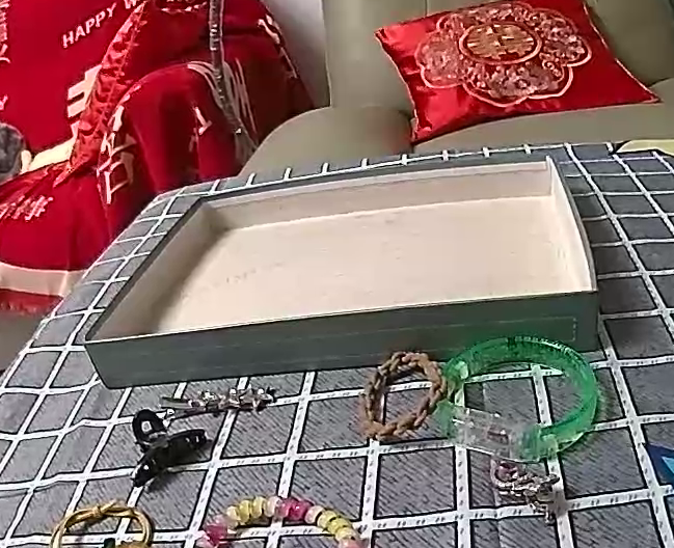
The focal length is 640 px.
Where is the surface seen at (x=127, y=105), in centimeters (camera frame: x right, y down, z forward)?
(-36.3, -29.8, 103.6)

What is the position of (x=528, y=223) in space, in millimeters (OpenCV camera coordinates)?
(134, -38, 443)

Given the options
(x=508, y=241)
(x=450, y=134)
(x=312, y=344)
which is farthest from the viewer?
(x=450, y=134)

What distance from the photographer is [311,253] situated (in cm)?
46.5

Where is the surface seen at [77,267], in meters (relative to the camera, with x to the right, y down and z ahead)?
(-0.492, -0.031, 1.146)

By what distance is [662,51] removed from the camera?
48.63 inches

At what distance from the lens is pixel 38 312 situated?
1.208m

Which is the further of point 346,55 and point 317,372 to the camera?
point 346,55

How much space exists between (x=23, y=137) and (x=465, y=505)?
5.623ft

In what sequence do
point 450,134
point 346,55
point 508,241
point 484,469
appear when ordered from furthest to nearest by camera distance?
point 346,55
point 450,134
point 508,241
point 484,469

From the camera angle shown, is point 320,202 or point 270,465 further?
point 320,202

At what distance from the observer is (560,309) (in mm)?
297

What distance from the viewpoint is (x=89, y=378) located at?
1.317ft

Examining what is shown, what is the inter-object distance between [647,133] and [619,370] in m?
0.673

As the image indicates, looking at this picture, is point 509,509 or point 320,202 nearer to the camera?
point 509,509

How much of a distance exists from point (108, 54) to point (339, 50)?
0.491m

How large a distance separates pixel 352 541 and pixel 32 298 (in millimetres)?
1137

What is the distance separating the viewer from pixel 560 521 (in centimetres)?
22.0

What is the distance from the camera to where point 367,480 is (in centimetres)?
26.5

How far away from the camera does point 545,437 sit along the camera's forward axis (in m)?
0.249

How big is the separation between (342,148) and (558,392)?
682 mm

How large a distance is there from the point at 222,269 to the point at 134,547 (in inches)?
10.05

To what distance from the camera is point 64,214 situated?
45.29 inches
